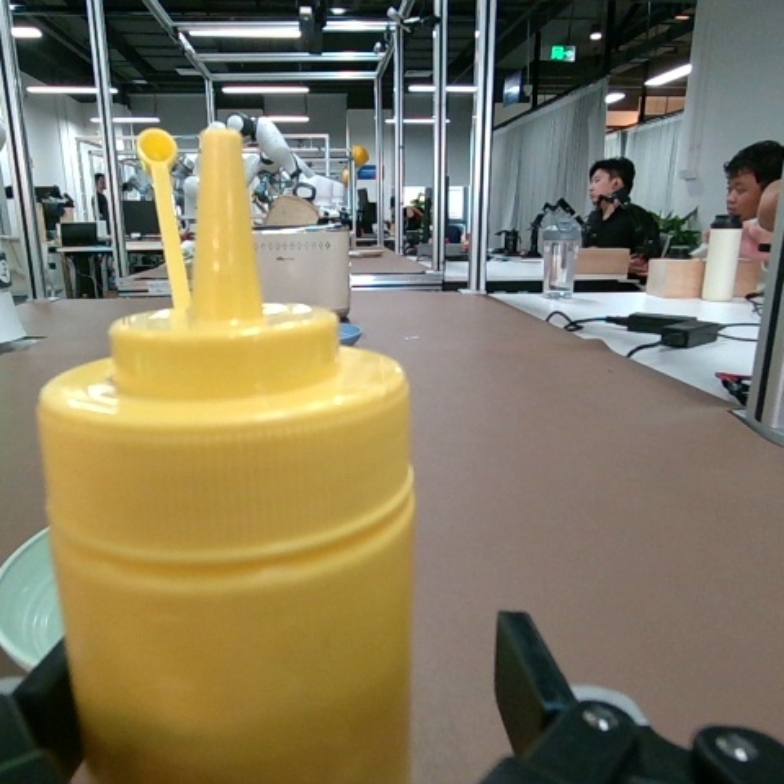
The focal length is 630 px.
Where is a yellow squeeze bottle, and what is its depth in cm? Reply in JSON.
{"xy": [229, 474], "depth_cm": 8.3}
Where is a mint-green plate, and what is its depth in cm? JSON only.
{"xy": [22, 608], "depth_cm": 29.7}
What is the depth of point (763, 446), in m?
0.541
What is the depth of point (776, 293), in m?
0.556
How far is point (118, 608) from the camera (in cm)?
9.0
